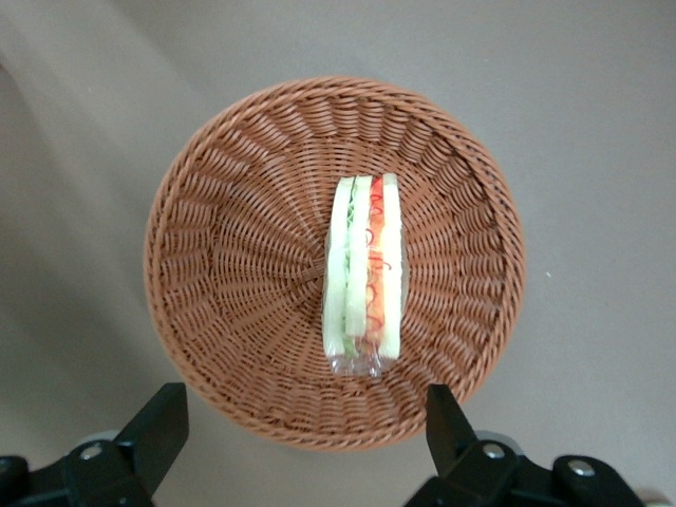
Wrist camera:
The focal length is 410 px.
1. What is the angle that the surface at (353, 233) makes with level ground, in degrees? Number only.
47
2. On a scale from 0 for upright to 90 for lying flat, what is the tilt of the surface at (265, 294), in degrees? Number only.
89
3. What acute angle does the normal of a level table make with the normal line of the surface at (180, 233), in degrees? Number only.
58
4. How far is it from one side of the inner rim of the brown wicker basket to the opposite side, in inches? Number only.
10.7
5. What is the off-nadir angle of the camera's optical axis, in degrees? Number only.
8
